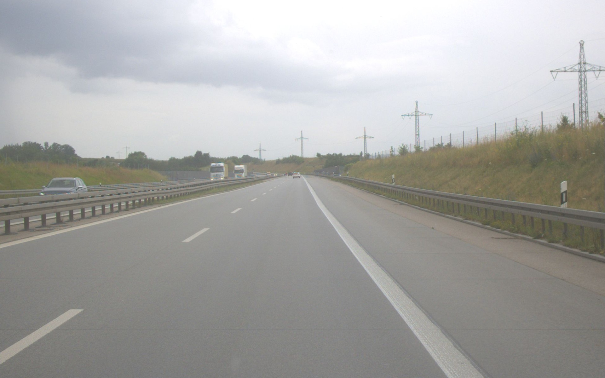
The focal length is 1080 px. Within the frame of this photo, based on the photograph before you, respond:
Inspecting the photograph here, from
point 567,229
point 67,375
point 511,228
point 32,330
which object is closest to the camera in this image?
point 67,375

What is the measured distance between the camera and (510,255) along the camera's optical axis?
67.1 ft

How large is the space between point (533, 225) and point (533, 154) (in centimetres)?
1642

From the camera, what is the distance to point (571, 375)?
8.19 metres

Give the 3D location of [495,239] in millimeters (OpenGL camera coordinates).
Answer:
(4459, -1242, -24685)

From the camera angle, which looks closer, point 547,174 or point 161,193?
point 547,174

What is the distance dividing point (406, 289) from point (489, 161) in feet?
126

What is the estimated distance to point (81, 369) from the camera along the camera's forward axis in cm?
846

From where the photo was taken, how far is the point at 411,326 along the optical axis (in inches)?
425

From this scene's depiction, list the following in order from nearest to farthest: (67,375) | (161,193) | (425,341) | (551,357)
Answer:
(67,375)
(551,357)
(425,341)
(161,193)

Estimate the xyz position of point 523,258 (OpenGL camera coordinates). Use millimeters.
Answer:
(3993, -1306, -19343)

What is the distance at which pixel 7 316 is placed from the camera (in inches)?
448

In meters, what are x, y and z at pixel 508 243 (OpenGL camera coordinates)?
(4.50, -1.26, -23.34)

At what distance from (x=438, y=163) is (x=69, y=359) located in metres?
63.8

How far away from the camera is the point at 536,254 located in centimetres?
2015

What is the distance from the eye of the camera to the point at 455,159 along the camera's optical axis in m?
64.2

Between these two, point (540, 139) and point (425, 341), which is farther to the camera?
point (540, 139)

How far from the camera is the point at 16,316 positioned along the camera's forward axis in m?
11.4

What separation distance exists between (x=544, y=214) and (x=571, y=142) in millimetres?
12027

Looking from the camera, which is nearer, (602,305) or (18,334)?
(18,334)

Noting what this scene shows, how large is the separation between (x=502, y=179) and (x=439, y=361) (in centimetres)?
3384

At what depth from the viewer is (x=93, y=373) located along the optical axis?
8224 millimetres

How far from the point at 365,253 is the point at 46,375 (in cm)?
1276
